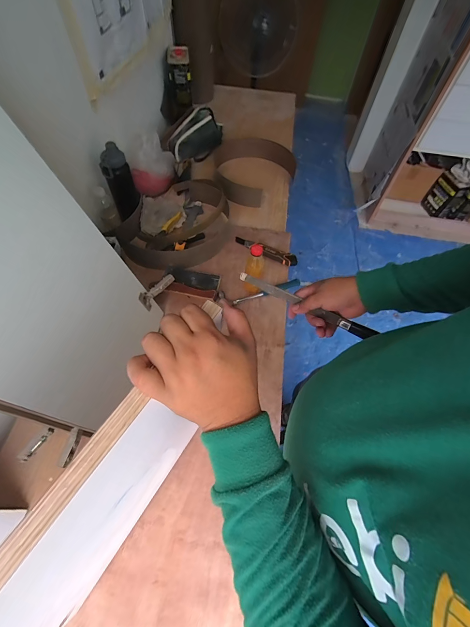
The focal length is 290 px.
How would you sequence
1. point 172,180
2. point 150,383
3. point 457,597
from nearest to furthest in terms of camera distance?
1. point 457,597
2. point 150,383
3. point 172,180

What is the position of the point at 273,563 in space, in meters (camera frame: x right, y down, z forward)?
(0.031, 0.196, 0.225)

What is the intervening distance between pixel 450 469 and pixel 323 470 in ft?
0.370

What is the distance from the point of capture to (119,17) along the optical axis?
81.0cm

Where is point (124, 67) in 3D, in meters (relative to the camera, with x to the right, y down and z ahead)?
(-0.343, -0.761, 0.888)

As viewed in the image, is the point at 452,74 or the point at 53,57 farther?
the point at 452,74

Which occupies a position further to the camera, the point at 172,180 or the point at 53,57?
the point at 172,180

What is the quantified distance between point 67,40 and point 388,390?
99.8cm

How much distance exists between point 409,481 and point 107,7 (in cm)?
117.6

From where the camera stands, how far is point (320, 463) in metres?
0.275

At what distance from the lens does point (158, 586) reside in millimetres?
535

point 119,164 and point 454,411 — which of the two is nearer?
point 454,411

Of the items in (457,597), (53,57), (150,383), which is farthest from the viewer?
(53,57)

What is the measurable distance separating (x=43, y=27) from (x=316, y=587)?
1.072 metres

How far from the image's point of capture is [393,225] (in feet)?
6.155

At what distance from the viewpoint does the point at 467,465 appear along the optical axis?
17.3 centimetres

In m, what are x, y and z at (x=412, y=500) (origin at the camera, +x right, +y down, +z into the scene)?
(0.118, 0.124, 0.190)

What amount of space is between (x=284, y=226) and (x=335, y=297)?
672 millimetres

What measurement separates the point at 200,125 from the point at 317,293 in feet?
3.444

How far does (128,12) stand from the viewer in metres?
0.844

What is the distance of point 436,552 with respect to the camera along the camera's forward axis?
0.532 ft

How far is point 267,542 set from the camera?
22.9 centimetres

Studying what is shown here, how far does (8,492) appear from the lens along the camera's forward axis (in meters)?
0.611
